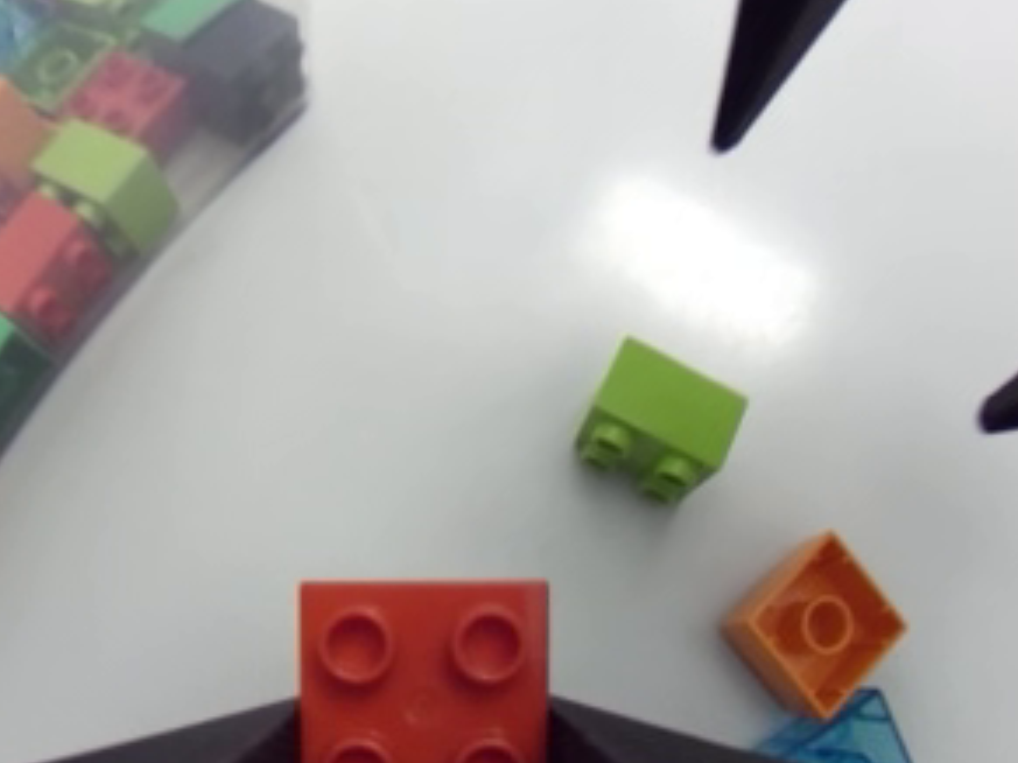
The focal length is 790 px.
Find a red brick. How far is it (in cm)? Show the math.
Position in the image: (425, 698)
Opposite edges: (299, 700), (547, 700)
Size in the image = 547 - 299 = 248 px
Actual size ~ 3.1 cm
Depth = focal length * actual size / size in the image = 790 * 3.1 / 248 = 9.9 cm
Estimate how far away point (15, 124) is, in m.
0.131
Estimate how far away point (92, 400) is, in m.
0.205
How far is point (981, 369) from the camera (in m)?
0.196
